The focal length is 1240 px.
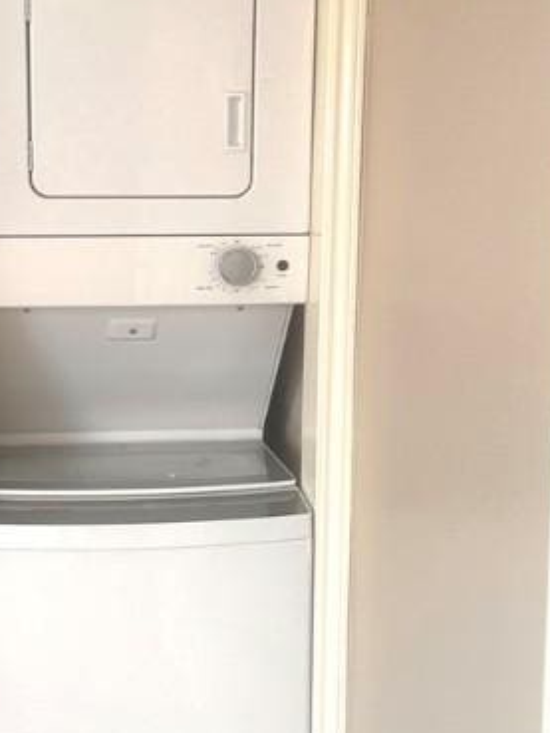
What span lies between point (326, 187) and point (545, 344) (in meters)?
0.77

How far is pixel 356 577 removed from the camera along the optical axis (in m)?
2.20

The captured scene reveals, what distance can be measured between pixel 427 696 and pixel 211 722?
1.63 feet

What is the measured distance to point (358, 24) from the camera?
6.74 feet

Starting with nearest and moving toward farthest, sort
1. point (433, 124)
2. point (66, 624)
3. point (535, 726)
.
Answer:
point (535, 726), point (433, 124), point (66, 624)

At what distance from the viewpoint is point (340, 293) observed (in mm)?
2136

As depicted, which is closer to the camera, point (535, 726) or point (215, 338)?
point (535, 726)

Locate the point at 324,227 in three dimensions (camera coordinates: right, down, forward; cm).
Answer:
(8, -24, 212)

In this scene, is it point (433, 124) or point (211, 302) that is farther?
point (211, 302)

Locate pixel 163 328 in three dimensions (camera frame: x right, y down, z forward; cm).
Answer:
(-20, -7, 224)

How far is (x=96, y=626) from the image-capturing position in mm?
2115

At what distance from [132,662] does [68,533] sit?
0.85 ft

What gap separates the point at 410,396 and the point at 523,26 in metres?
0.61

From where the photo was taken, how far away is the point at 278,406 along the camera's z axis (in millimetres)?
2531

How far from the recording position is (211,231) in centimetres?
214

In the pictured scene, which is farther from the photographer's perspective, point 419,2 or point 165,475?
point 165,475

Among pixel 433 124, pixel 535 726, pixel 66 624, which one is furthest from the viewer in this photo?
pixel 66 624

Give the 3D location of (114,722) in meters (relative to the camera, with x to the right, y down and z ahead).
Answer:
(-0.28, 0.62, 2.15)

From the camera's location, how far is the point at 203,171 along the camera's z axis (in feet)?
6.96

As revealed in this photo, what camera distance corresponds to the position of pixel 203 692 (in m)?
2.18

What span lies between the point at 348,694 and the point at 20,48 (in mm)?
1262

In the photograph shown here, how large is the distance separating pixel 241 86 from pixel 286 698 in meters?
1.08

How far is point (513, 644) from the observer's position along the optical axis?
1548 mm
